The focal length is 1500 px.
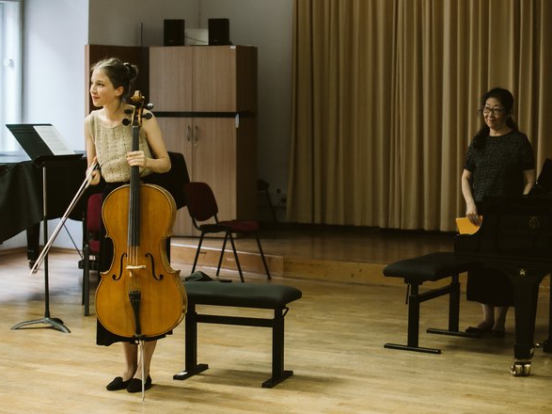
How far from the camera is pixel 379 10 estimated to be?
45.9 feet

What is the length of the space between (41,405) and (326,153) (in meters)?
8.38

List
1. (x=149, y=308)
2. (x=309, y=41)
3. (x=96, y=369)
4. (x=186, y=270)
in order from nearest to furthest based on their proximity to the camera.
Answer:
(x=149, y=308) → (x=96, y=369) → (x=186, y=270) → (x=309, y=41)

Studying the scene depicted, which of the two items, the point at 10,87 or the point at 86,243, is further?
the point at 10,87

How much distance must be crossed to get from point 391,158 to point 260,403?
768cm

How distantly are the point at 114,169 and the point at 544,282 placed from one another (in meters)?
5.03

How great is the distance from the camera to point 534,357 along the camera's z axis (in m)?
8.00

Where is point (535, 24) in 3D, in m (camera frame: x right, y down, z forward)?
(2.21, -1.55, 12.79)

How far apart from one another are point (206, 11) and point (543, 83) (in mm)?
4302

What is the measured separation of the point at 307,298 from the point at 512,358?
2.87 meters

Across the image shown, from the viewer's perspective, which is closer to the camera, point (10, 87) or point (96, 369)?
point (96, 369)

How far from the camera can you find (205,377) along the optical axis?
7353mm

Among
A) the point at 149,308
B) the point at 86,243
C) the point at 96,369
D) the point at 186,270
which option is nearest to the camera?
the point at 149,308

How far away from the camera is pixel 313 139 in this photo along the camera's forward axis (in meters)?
14.8

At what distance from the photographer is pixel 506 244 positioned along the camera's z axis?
7203mm

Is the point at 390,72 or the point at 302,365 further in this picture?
the point at 390,72

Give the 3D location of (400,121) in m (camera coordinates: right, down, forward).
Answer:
(1.16, -0.79, 14.00)

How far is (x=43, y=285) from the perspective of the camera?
11392 millimetres

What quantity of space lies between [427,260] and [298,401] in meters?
2.04

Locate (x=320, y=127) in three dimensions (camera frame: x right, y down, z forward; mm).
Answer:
(432, -777, 14719)

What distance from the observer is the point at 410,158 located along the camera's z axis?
14.0 meters

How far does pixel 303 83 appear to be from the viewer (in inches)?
580

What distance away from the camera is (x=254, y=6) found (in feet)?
49.9
